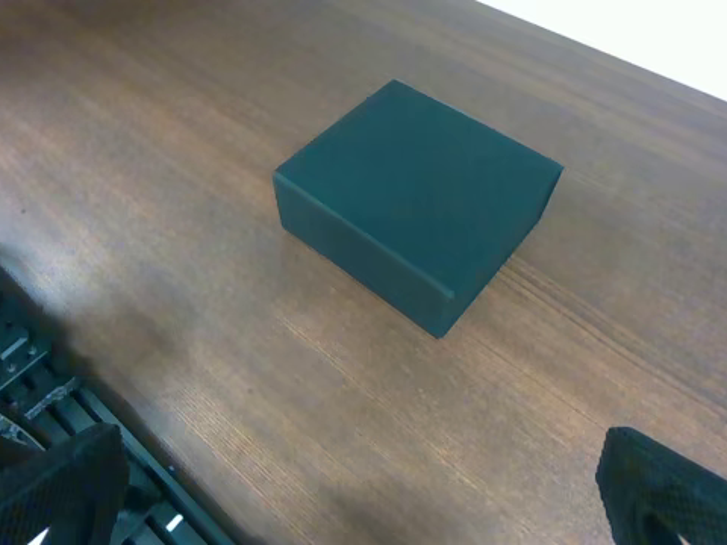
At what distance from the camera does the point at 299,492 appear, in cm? Roughly 38.6 cm.
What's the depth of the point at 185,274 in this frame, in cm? 49.5 cm.
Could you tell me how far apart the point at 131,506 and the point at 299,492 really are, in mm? They're about 122 mm apart.
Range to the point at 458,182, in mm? It's roughly 445 mm from the lens.
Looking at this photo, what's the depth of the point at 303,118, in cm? 61.8 cm or so.
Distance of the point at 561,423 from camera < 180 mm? No.
